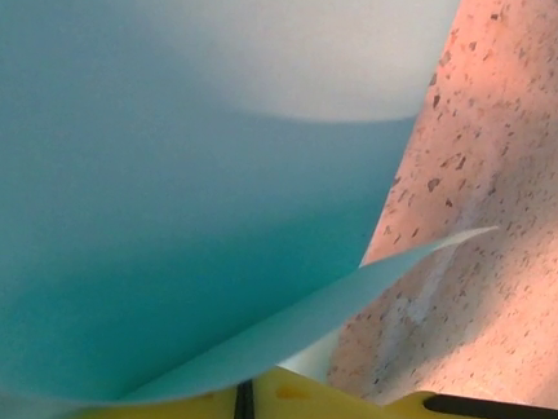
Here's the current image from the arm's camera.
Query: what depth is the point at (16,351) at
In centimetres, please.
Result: Approximately 5.9 centimeters.
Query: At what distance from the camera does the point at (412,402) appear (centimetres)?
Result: Its depth is about 12.2 centimeters.
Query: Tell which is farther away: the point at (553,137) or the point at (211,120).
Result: Farther: the point at (553,137)
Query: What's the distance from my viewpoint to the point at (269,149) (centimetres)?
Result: I'd say 7.2 centimeters.
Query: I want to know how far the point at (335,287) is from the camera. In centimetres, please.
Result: It's about 10.2 centimeters away.
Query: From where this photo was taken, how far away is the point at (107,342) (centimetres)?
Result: Approximately 6.8 centimeters.
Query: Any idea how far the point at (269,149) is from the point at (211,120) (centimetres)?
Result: My estimate is 1.2 centimeters.
